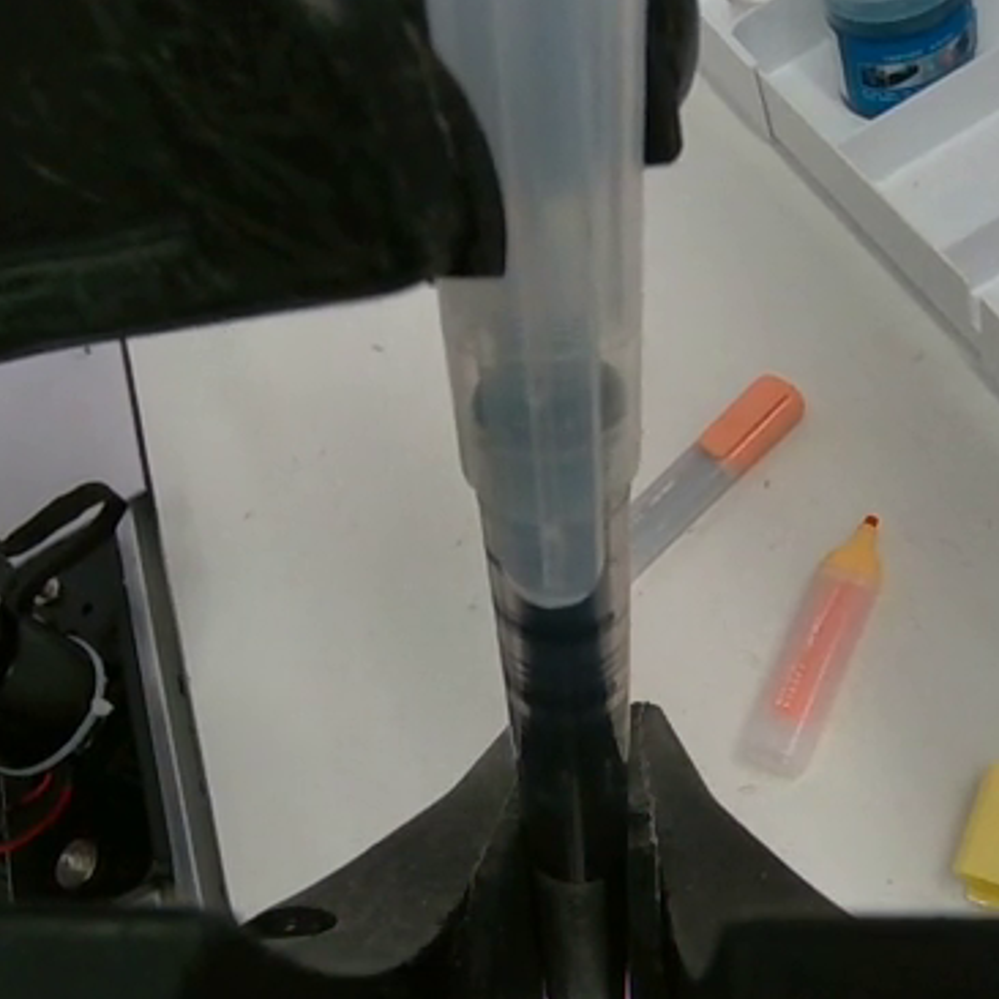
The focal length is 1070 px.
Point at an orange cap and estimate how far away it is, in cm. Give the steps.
Pixel: (762, 416)
Edges: (717, 460), (791, 386)
Size in the image = √((791 - 717)² + (460 - 386)²) = 105 px
True size ≈ 4.2 cm
Depth = focal length · true size / size in the image = 1070 · 4.2 / 105 = 42.8 cm
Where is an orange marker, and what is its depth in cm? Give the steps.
Pixel: (787, 724)
Edges: (767, 768), (878, 519)
Size in the image = √((878 - 767)² + (768 - 519)²) = 273 px
True size ≈ 10.3 cm
Depth = focal length · true size / size in the image = 1070 · 10.3 / 273 = 40.4 cm
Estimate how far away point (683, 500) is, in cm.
42.7
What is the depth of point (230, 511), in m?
0.515
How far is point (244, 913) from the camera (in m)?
0.416
